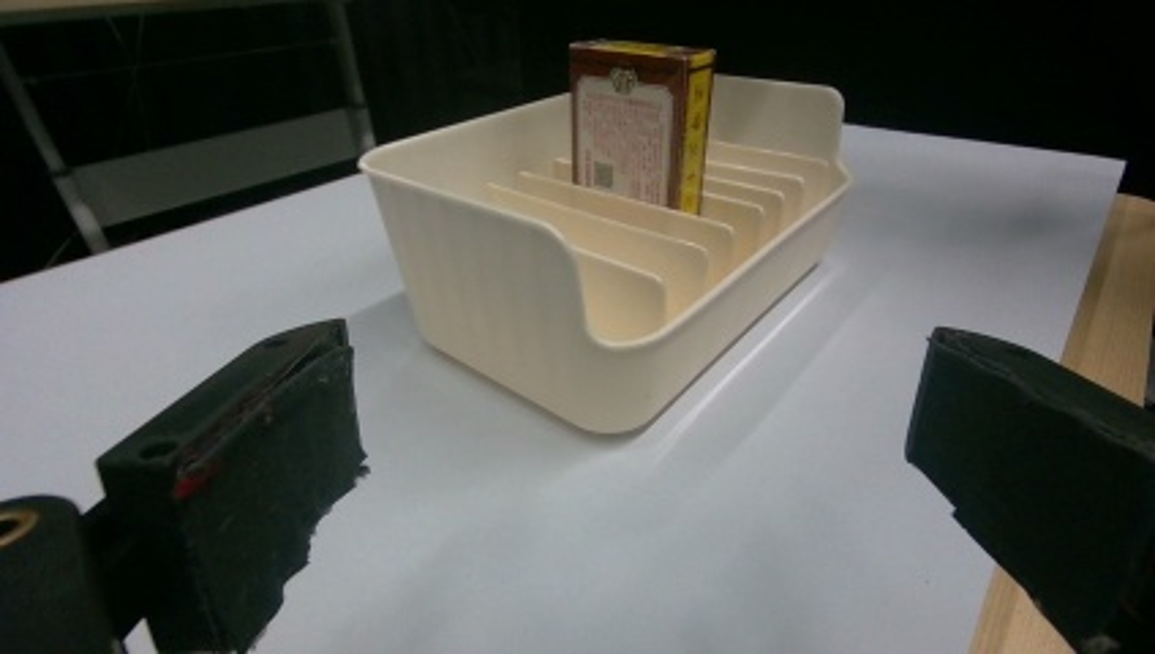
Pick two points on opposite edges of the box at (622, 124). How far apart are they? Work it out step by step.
Physical size: about 6.5 cm
Edge pixels: (572, 120), (705, 131)
Apparent size = sqrt((705 - 572)^2 + (131 - 120)^2) = 133 px
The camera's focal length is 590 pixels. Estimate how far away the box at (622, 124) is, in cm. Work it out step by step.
Distance = focal length * physical size / apparent size = 590 * 6.5 / 133 = 28.8 cm
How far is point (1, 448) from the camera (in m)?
0.243
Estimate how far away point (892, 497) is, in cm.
20.7
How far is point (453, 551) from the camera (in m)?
0.195
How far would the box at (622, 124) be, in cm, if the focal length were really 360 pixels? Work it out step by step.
Distance = focal length * physical size / apparent size = 360 * 6.5 / 133 = 17.6 cm
